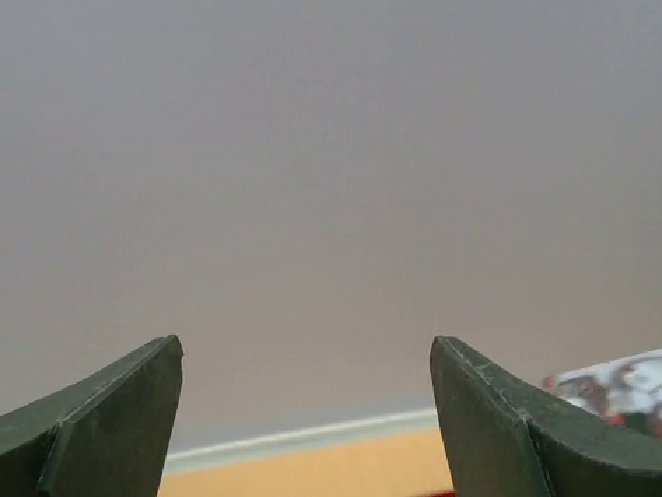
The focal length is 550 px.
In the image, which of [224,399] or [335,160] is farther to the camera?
[224,399]

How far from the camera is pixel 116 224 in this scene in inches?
22.96

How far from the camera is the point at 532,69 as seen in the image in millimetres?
564

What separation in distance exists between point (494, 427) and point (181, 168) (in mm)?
516

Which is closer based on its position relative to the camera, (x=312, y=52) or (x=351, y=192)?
(x=312, y=52)

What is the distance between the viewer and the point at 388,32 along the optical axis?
1.728 feet

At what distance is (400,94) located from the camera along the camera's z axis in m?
0.56

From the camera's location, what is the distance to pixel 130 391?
11.0 centimetres

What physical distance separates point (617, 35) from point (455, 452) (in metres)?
0.57

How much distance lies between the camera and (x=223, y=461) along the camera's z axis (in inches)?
28.09

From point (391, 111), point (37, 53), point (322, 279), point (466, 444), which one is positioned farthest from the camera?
point (322, 279)

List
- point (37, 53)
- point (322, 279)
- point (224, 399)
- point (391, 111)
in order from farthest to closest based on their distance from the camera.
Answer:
point (224, 399) > point (322, 279) > point (391, 111) > point (37, 53)

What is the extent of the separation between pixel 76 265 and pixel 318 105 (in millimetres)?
315

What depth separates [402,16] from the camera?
522 mm

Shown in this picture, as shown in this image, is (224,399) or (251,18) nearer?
(251,18)

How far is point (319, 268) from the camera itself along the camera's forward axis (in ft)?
2.09

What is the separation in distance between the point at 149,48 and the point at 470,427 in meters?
0.49

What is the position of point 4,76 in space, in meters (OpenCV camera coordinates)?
(-0.291, -0.153, 0.494)

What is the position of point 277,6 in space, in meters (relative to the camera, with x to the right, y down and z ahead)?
(-0.047, -0.215, 0.502)

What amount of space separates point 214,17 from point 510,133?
0.32 meters

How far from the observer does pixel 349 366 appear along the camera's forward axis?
0.71 m

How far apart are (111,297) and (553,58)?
538 millimetres

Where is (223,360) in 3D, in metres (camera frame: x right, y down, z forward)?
(-0.135, 0.141, 0.678)
